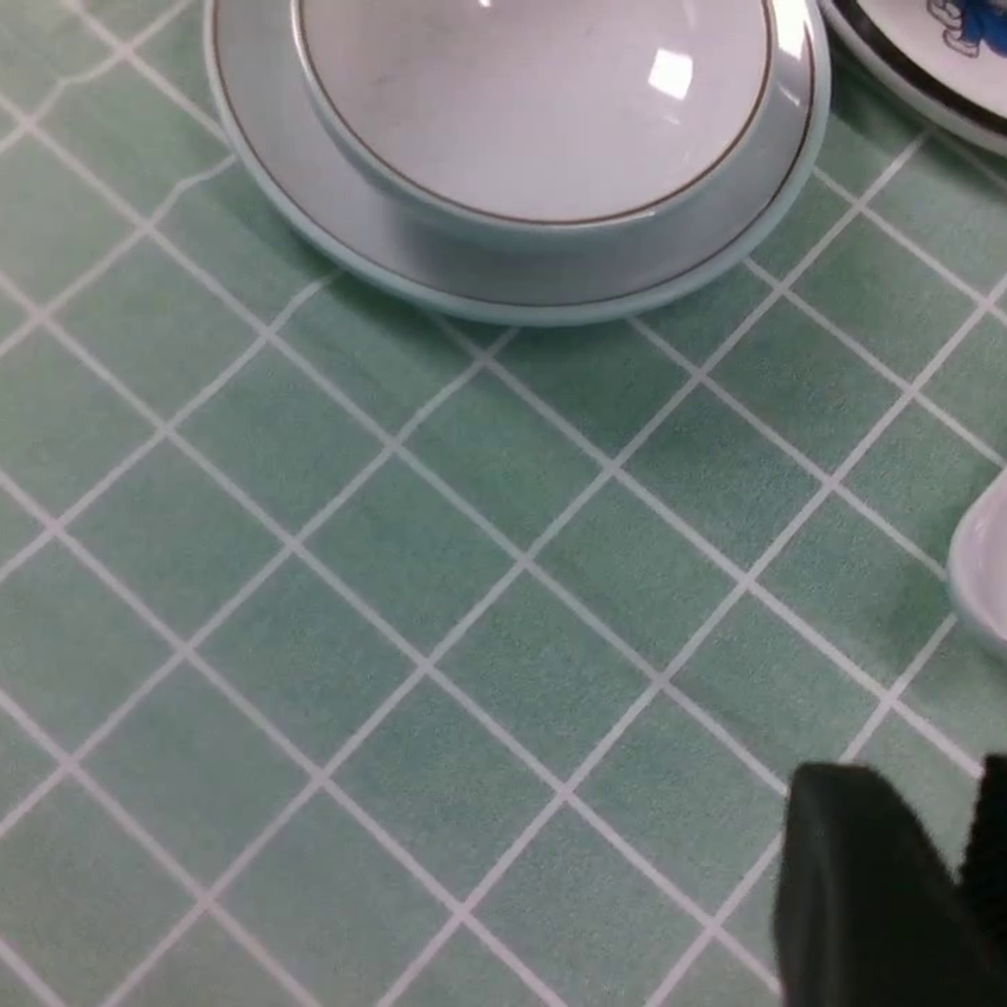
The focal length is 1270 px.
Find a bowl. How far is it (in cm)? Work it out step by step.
Pixel: (547, 116)
Edges: (323, 124), (754, 124)
Size in pixels = 754 - 323 = 431 px
Real size ≈ 11.4 cm
Depth = focal length * real size / size in pixels = 1270 * 11.4 / 431 = 33.6 cm
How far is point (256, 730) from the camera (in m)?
0.32
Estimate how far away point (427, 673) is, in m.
0.33
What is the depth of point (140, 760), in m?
0.32
